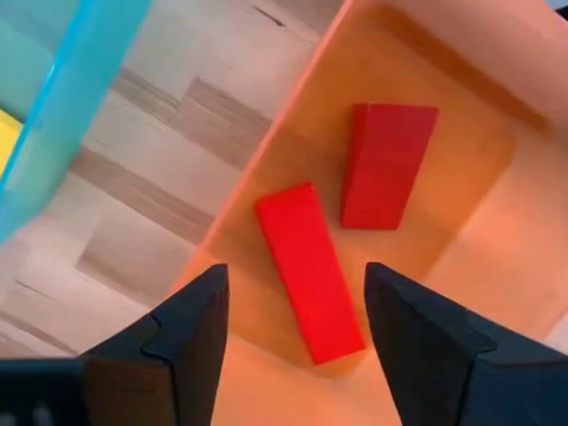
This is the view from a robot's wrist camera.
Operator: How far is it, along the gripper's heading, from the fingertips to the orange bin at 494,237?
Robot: approx. 89 mm
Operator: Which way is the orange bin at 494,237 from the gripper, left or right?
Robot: right
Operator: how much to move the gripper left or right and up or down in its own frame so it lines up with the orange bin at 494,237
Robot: right: 110 mm and down: 26 mm
